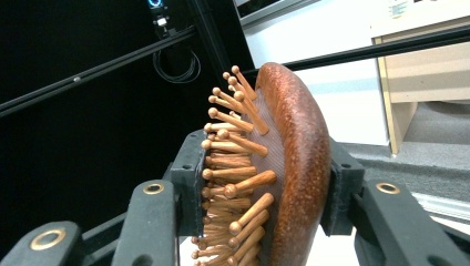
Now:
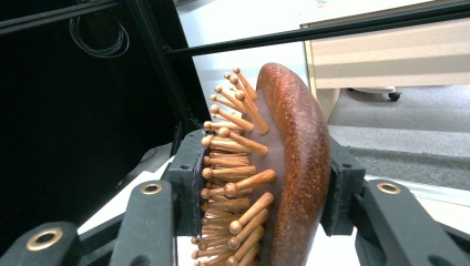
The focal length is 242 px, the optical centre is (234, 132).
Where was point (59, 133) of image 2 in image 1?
[143, 151]
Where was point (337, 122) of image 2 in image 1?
[417, 138]
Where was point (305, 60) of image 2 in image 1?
[378, 74]
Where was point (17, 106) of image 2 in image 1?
[114, 130]
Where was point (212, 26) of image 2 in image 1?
[276, 46]
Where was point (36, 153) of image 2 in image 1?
[126, 169]
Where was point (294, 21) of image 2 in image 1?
[365, 35]
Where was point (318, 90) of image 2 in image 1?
[393, 104]
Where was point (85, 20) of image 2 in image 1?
[165, 52]
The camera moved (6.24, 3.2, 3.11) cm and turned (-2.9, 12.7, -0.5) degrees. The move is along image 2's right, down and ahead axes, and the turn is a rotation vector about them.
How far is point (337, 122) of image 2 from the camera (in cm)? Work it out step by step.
In image 1: (417, 138)
Lens distortion: small
Without the rotation = (417, 138) rotated by (2.9, -12.7, 0.5) degrees = (344, 127)
Parallax in x = 344 - 337 = 7 px, too small to triangulate
Depth ≈ 155.3 cm
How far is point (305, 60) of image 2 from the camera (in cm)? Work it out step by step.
In image 1: (378, 74)
Lens distortion: small
Without the rotation = (378, 74) rotated by (2.9, -12.7, 0.5) degrees = (315, 68)
Parallax in x = 315 - 305 = 10 px
Pixels from centre = 315 - 234 = 81 px
Depth = (focal length × move right - pixels from centre × move ahead) / parallax = (242 × 6.24 - 81 × 3.11) / 10 = (1510.08 - 251.91) / 10 = 1258.17 / 10 = 125.8 cm
